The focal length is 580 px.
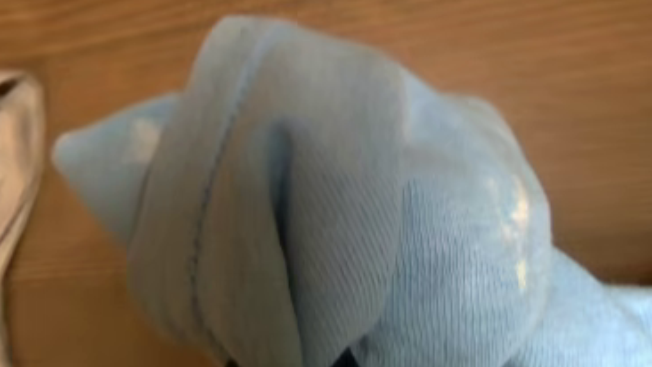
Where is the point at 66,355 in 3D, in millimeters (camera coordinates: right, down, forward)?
(-129, 85, 285)

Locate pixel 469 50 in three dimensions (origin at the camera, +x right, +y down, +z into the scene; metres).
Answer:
(0.078, -0.073, 0.319)

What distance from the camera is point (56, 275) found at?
0.951 feet

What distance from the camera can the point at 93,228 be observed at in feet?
0.964

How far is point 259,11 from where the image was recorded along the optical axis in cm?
31.5

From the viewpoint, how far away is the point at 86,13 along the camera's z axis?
309 mm

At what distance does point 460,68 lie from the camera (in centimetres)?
31.7

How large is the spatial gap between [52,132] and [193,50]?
8.6 centimetres

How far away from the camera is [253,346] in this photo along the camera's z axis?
8.4 cm

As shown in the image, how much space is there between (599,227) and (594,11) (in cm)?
12.1

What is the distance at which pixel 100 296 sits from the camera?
290 mm

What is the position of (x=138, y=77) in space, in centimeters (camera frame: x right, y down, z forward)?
(-10.2, -5.7, 30.6)

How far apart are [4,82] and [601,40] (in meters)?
0.316

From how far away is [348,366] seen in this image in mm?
82

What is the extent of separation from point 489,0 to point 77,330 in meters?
0.280

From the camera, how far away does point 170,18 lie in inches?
12.24

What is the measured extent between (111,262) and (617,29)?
30.2cm
